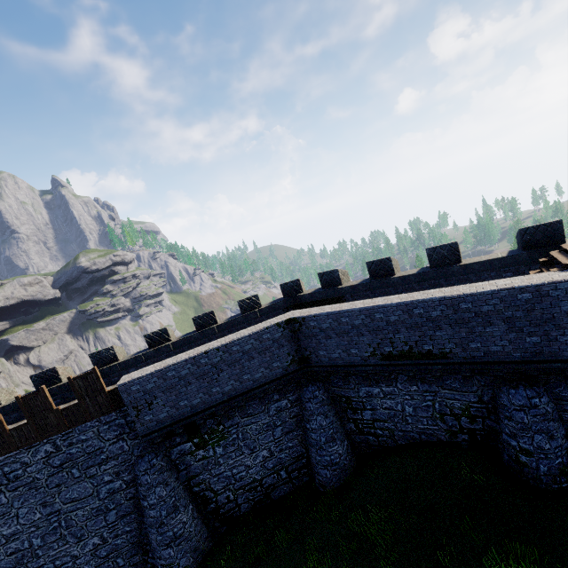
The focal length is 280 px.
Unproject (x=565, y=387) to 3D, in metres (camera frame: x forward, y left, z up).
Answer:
(9.52, -9.44, -3.46)

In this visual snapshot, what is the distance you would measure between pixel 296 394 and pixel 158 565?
9398 millimetres

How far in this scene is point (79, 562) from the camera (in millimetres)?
12961

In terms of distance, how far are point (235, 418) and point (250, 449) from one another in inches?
74.3

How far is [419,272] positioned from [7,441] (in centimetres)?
1968

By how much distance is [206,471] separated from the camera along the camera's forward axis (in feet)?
45.8

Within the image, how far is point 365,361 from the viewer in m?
12.4

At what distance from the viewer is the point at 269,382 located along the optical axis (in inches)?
545

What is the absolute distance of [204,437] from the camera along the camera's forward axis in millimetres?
13789

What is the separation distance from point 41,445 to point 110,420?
2829 millimetres

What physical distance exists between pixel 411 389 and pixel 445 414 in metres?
1.61

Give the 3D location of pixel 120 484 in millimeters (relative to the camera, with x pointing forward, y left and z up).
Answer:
(13086, 7545, -9221)

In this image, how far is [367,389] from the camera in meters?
13.3

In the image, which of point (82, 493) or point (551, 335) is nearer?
point (551, 335)

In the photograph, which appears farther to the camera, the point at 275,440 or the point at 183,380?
the point at 275,440

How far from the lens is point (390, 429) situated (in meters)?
13.4

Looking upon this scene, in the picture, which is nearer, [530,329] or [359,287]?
[530,329]

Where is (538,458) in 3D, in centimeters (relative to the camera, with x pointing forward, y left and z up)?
(940, -841, -577)

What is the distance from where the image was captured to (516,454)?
9.84m

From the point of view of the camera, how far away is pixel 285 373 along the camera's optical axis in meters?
13.9

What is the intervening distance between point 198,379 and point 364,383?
25.0 feet
